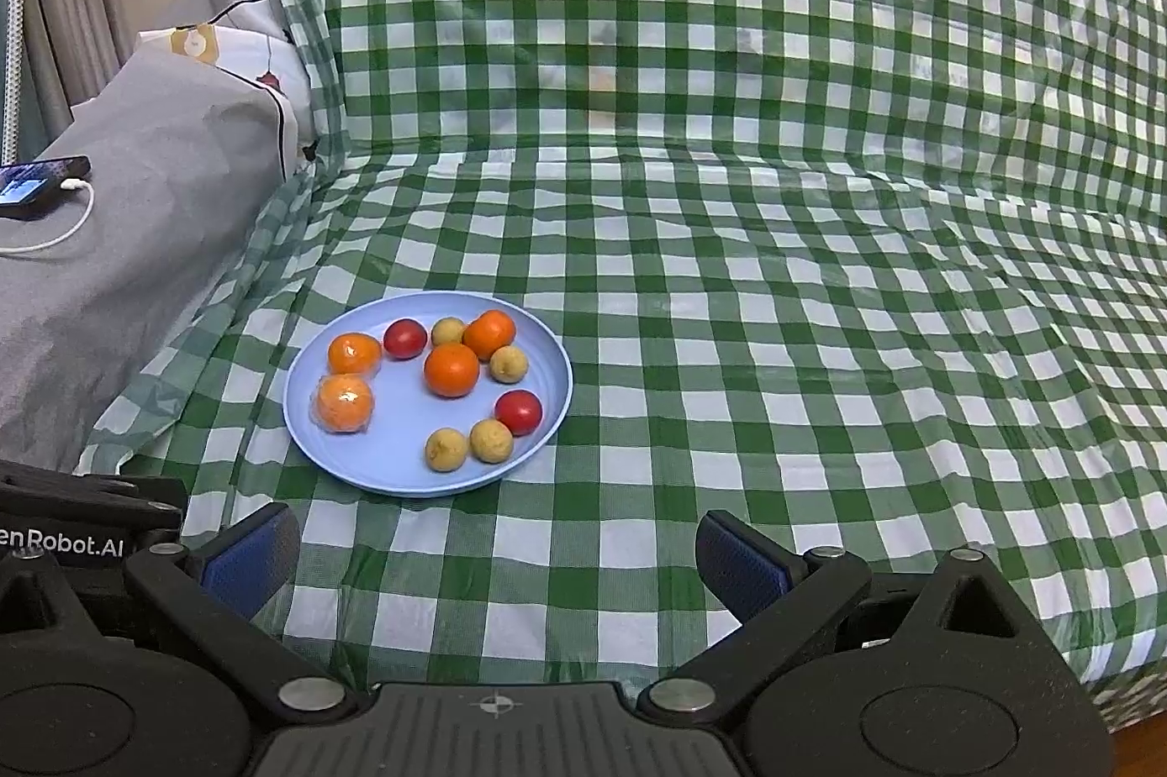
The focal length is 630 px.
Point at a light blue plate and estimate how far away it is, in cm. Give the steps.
Location: (378, 466)
Opposite edges: (281, 398), (573, 390)
Apparent size = sqrt((573 - 281)^2 + (398 - 390)^2) = 292 px
Physical size ≈ 19.7 cm
Distance = focal length * physical size / apparent size = 630 * 19.7 / 292 = 42.5 cm
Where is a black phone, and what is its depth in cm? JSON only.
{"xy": [18, 187], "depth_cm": 37.8}
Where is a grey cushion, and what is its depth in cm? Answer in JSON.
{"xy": [42, 307], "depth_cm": 34.4}
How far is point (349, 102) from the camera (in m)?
0.715
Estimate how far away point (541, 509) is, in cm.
36.7
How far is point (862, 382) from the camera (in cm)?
43.2
